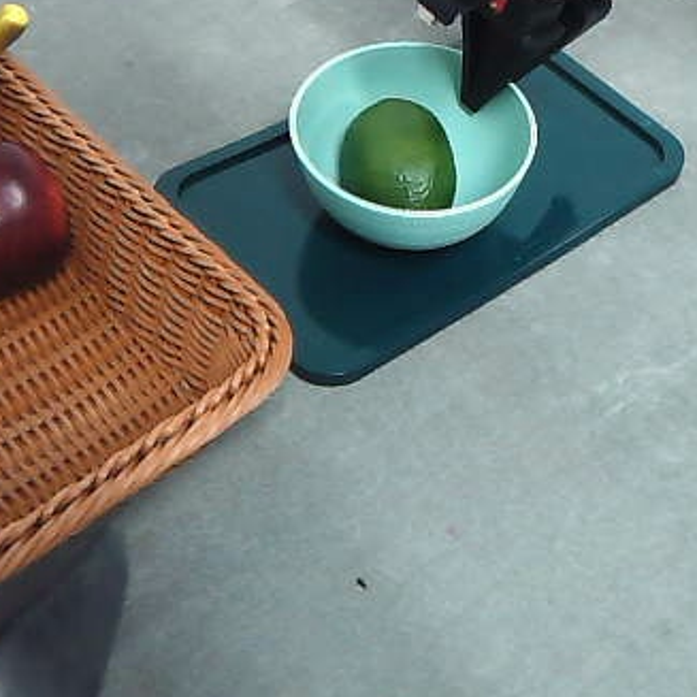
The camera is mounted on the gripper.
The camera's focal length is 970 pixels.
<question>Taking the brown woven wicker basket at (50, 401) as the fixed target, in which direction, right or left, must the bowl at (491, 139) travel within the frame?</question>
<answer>Left.</answer>
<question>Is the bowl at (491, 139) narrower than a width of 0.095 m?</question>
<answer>No.</answer>
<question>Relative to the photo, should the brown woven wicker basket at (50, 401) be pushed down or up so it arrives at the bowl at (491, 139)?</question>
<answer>Up.</answer>
